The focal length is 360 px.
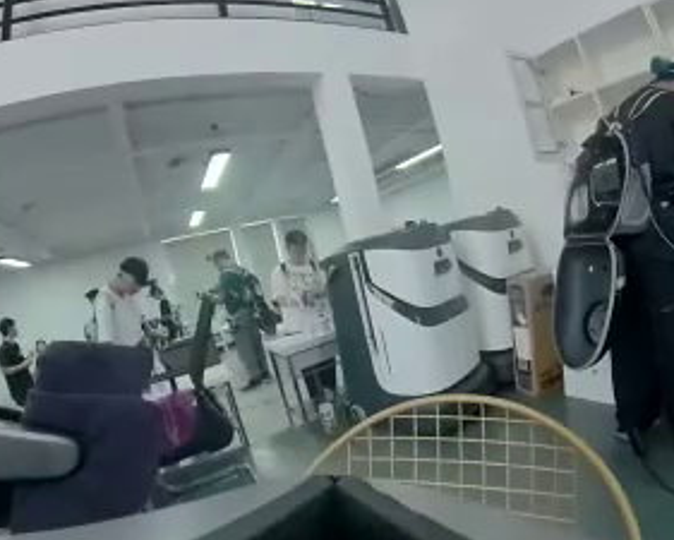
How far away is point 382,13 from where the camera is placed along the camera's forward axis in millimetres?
3302

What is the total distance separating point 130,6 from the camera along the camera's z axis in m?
2.254

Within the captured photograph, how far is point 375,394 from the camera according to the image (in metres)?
1.960

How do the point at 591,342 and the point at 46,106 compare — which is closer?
the point at 591,342

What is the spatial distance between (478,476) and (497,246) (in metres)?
1.357

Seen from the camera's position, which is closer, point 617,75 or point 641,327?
point 641,327

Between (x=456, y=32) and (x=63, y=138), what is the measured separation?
11.351ft

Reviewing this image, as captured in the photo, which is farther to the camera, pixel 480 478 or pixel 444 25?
pixel 444 25

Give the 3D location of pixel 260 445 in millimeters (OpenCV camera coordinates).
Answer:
(-499, 1127, 2153)

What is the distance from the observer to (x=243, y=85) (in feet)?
8.445

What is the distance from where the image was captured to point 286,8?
2.889m

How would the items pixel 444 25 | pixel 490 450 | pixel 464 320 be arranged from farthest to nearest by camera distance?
pixel 444 25, pixel 464 320, pixel 490 450

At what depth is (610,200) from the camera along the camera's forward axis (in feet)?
3.452

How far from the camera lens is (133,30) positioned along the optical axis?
208.5cm

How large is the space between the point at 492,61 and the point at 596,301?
1.979 m

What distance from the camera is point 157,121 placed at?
3.217 m

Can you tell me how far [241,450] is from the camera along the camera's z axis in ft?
6.766

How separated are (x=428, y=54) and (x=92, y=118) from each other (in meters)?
2.939

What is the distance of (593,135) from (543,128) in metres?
0.875

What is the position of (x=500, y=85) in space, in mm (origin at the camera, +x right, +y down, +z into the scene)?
(1130, -1306, 2305)

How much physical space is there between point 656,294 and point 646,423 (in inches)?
24.40

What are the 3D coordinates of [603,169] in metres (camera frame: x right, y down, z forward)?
(0.906, -0.360, 1.072)

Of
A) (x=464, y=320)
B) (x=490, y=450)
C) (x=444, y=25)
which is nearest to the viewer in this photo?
(x=490, y=450)
